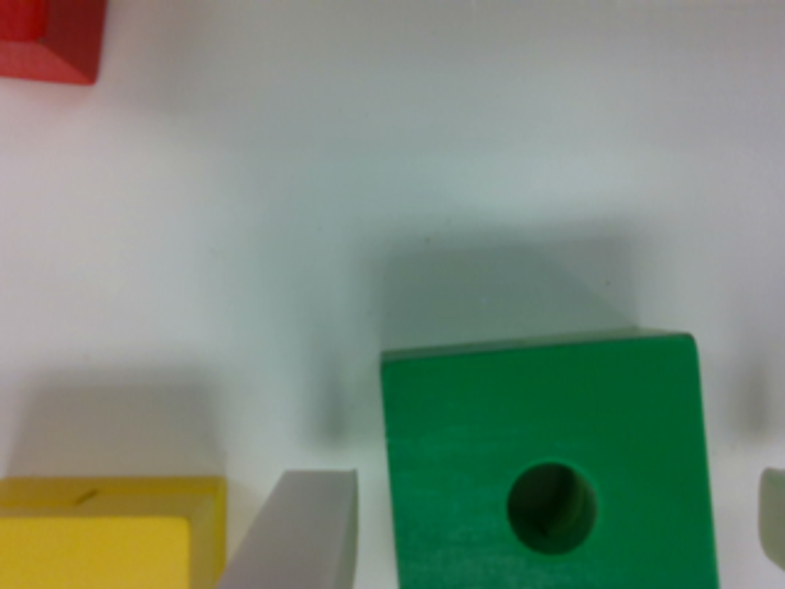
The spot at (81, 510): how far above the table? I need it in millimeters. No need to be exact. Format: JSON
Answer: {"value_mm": 23}
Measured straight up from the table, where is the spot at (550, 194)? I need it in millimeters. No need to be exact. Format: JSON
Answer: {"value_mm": 0}
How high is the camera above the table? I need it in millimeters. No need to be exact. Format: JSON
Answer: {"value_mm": 161}
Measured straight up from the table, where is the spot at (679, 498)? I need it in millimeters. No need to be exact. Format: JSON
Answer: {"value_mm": 29}
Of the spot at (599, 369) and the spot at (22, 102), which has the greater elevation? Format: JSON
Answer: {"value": "spot at (599, 369)"}
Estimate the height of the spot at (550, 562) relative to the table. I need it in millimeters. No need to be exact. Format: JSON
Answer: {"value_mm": 29}
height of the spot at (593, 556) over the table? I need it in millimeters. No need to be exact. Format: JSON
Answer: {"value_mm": 29}
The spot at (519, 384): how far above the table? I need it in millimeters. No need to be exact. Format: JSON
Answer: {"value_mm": 29}
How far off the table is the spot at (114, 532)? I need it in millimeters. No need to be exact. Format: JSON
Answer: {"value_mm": 28}
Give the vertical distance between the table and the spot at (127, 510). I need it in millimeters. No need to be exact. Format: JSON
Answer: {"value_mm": 23}
